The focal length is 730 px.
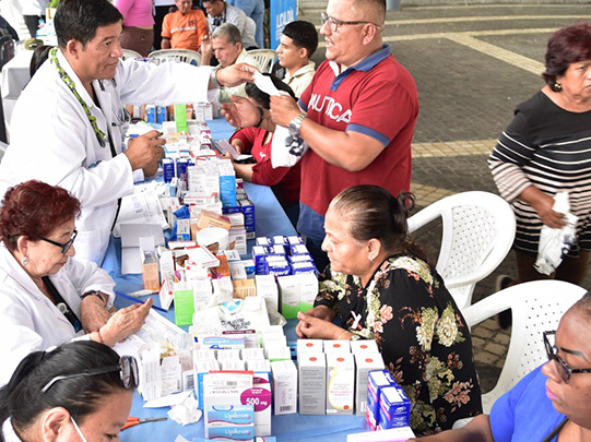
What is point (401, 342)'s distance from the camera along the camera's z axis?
2.42m

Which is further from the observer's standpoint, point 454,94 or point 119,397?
point 454,94

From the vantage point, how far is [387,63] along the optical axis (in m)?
3.38

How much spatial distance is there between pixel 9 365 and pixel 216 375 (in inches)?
27.2

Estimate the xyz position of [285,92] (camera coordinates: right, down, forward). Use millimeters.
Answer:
(-55, -686, 3910)

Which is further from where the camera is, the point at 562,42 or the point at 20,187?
the point at 562,42

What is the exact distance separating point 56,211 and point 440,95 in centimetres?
839

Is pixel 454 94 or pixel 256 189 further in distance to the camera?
pixel 454 94

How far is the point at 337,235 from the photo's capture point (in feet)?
8.59

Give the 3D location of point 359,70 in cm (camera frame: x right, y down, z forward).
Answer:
(29, -69, 339)

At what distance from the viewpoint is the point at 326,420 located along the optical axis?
2283 mm

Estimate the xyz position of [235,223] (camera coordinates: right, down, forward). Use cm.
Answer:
(-28, 1, 339)

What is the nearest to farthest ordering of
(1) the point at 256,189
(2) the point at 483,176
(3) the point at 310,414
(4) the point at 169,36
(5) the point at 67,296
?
(3) the point at 310,414
(5) the point at 67,296
(1) the point at 256,189
(2) the point at 483,176
(4) the point at 169,36

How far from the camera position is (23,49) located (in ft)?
29.2

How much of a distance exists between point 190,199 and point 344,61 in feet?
3.17

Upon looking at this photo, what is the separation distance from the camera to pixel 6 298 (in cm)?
236

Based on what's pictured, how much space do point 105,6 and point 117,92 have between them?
0.86 metres

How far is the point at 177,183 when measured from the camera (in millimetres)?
3788

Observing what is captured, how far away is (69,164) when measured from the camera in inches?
132

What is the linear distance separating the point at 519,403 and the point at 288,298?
3.33 ft

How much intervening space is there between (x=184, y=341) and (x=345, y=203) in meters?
0.76

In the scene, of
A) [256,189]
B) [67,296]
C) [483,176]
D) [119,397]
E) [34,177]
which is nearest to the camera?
[119,397]

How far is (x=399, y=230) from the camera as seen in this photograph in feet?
8.71
